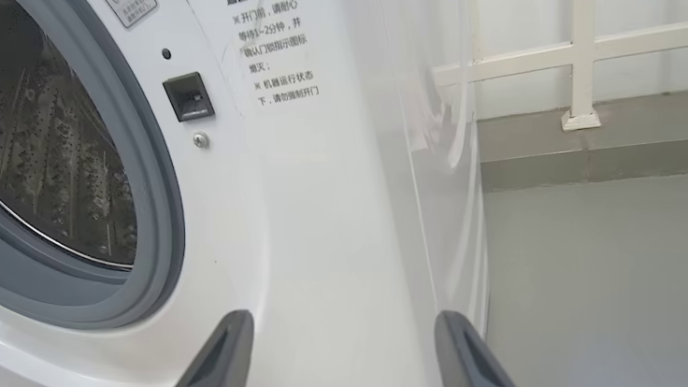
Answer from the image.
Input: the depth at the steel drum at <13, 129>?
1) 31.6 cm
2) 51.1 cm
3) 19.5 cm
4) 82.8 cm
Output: 2) 51.1 cm
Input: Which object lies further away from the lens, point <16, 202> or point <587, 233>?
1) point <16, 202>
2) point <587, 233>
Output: 2) point <587, 233>
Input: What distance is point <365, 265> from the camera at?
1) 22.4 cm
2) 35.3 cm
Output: 1) 22.4 cm
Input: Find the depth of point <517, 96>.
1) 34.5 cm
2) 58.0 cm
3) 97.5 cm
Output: 3) 97.5 cm
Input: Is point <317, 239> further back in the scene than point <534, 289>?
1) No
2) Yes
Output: 1) No
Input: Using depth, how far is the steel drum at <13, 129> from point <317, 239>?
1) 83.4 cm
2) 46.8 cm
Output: 2) 46.8 cm
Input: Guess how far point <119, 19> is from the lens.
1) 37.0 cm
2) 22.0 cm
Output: 2) 22.0 cm
